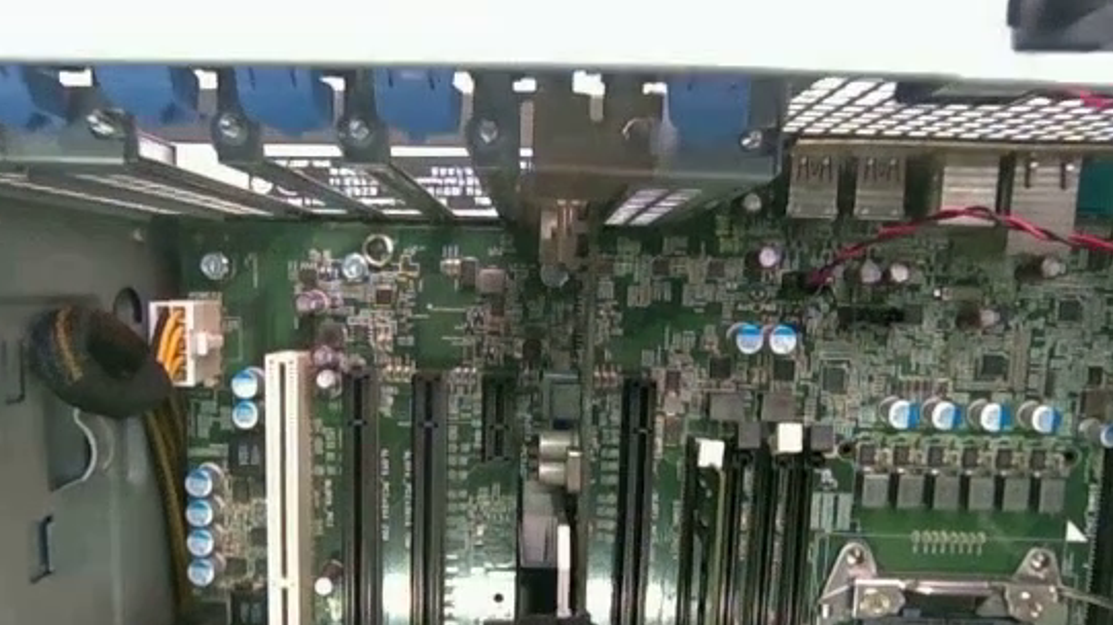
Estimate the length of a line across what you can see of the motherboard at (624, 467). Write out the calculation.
Real span ≈ 27.4 cm
Opposite edges: (190, 442), (1100, 495)
Span in pixels = √((1100 - 190)² + (495 - 442)²) = 912 px
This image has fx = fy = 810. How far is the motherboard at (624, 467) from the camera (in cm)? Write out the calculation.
Distance from the camera = focal length · real span / span in pixels = 810 · 27.4 / 912 = 24.3 cm
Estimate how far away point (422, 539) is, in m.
0.246
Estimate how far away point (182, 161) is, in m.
0.141
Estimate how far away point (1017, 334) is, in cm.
23.5
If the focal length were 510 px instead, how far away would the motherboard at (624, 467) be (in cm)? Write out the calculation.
Distance from the camera = focal length · real span / span in pixels = 510 · 27.4 / 912 = 15.3 cm
